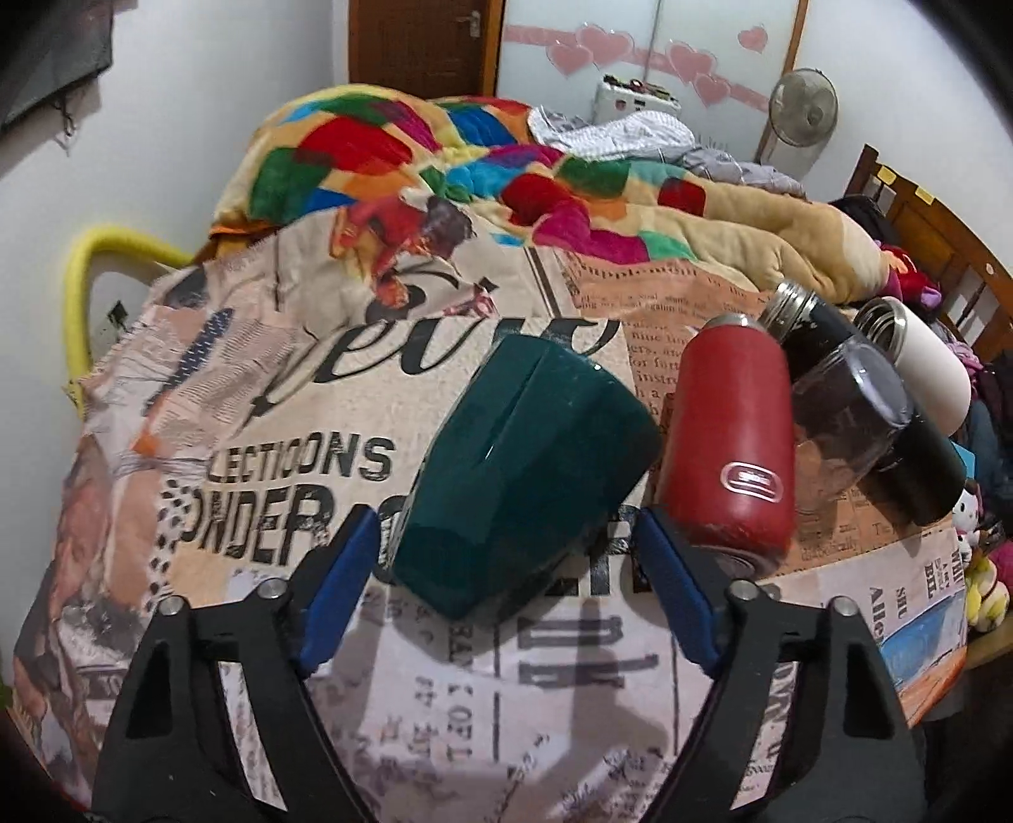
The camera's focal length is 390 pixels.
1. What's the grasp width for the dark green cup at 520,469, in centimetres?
Approximately 6.2 centimetres
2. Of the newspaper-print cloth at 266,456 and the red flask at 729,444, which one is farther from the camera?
The newspaper-print cloth
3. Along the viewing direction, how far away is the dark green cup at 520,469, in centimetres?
Approximately 10.8 centimetres
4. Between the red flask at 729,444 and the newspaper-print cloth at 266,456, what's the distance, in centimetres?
Approximately 22.7 centimetres
